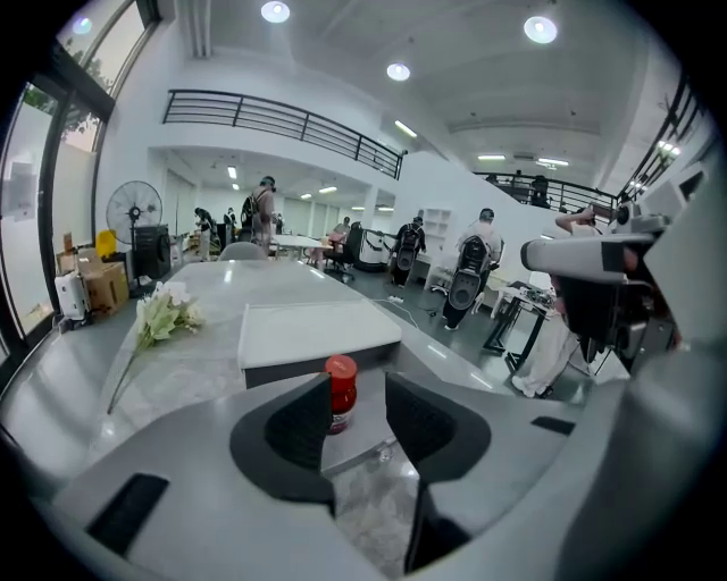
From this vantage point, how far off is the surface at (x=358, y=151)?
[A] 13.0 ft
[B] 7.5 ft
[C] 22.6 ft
[A] 13.0 ft
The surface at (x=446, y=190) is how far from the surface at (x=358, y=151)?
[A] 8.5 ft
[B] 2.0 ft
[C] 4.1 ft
[A] 8.5 ft
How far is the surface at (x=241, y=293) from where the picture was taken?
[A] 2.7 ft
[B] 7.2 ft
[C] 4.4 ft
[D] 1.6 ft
[D] 1.6 ft
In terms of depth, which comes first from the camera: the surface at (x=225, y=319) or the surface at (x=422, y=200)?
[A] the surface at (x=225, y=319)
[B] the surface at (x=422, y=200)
[A] the surface at (x=225, y=319)
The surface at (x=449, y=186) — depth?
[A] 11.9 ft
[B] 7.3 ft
[A] 11.9 ft
